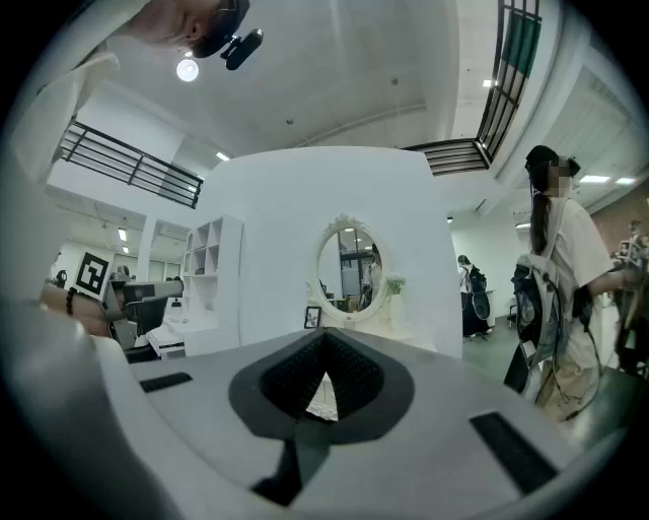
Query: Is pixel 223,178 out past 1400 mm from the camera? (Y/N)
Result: Y
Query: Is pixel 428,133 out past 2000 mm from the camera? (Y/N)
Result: Y
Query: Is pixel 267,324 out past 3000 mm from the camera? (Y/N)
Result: N
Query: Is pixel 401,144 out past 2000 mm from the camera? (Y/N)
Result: Y
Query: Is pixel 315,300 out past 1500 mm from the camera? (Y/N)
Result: N
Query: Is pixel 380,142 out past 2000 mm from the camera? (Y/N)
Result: Y
